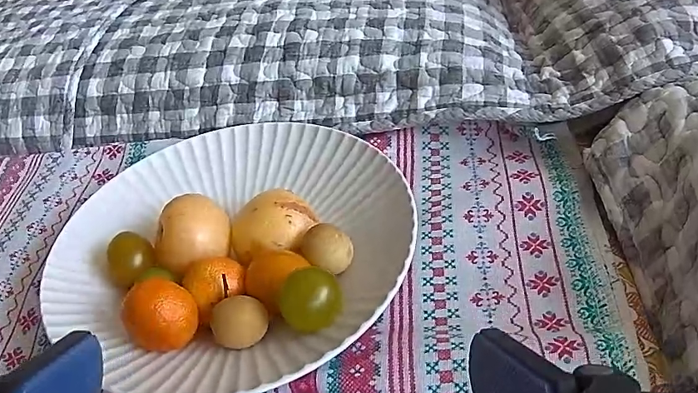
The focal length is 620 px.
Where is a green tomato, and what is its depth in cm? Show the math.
Pixel: (311, 295)
Edges: (300, 268), (319, 329)
Size in the image = sqrt((319 - 300)^2 + (329 - 268)^2) = 64 px
True size ≈ 2.9 cm
Distance = focal length * true size / size in the image = 620 * 2.9 / 64 = 28.1 cm
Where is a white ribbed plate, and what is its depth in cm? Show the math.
Pixel: (348, 181)
Edges: (49, 334), (410, 193)
Size in the image = sqrt((410 - 49)^2 + (334 - 193)^2) = 388 px
True size ≈ 20.6 cm
Distance = focal length * true size / size in the image = 620 * 20.6 / 388 = 32.9 cm
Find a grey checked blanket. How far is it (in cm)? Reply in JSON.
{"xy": [362, 12], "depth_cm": 48.0}
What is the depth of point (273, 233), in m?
0.326
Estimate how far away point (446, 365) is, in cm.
27.2
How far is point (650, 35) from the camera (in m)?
0.352
